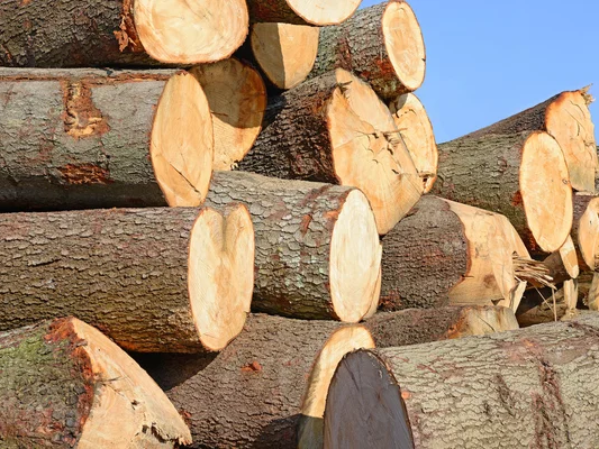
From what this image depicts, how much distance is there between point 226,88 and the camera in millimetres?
4422

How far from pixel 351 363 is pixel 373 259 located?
4.24 feet

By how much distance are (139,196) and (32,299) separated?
57cm

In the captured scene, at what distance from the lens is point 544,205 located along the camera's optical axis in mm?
4932

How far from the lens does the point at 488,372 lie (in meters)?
2.74

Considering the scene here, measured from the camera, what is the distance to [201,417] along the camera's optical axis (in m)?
3.33

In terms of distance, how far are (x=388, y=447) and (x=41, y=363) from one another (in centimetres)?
115

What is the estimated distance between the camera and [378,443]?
263 centimetres

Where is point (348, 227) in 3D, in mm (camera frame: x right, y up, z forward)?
(216, -12, 3780)

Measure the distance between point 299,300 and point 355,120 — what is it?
1.12 meters

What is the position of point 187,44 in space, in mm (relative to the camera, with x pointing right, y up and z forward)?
(-482, 774, 3708)

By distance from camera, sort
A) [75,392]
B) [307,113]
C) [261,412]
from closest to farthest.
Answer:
[75,392] < [261,412] < [307,113]

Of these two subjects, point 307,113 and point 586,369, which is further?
point 307,113

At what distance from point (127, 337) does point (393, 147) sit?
1.99m

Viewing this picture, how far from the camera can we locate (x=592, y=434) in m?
2.79

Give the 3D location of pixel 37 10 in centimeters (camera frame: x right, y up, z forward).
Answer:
(-117, 96, 387)

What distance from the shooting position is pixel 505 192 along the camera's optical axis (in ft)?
15.7

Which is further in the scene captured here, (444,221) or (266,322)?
(444,221)

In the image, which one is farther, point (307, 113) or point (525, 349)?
point (307, 113)

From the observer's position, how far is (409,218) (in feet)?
14.7

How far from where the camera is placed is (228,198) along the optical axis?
3.83 m

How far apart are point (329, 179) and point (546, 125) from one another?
1883 millimetres

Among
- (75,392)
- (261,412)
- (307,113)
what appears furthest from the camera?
(307,113)
